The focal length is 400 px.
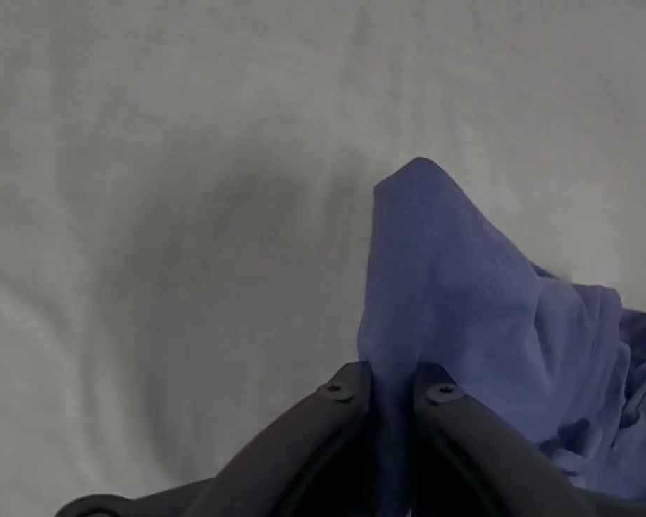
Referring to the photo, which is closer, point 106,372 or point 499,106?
point 106,372

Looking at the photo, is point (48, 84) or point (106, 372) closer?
point (106, 372)

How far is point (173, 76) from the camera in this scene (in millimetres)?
225

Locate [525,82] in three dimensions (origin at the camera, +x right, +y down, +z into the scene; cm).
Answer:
(18.4, -15.9, 30.7)

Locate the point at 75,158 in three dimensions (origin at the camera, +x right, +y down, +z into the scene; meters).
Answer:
(-0.142, -0.049, 0.196)

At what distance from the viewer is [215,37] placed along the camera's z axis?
241 millimetres

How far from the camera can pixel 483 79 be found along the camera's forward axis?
0.29 m

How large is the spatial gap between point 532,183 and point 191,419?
0.893 feet

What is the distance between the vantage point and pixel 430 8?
1.004ft

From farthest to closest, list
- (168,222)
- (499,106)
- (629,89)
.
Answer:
(629,89), (499,106), (168,222)

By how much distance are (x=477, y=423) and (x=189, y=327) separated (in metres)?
0.15

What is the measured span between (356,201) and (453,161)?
0.264ft

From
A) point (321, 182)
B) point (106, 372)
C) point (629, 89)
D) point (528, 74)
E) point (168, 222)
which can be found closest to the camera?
point (106, 372)

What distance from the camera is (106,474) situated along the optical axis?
6.21 inches

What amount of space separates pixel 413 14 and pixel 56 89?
0.944ft

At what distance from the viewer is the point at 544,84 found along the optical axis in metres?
0.32

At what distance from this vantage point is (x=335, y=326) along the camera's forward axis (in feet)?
0.67

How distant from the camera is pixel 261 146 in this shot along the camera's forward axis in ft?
0.74

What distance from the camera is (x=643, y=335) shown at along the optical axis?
238 millimetres

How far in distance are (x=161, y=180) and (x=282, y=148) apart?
72mm

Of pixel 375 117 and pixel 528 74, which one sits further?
pixel 528 74

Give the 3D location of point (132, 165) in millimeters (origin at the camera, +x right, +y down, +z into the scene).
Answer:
(-107, -47, 204)

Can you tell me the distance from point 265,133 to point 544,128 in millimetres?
236
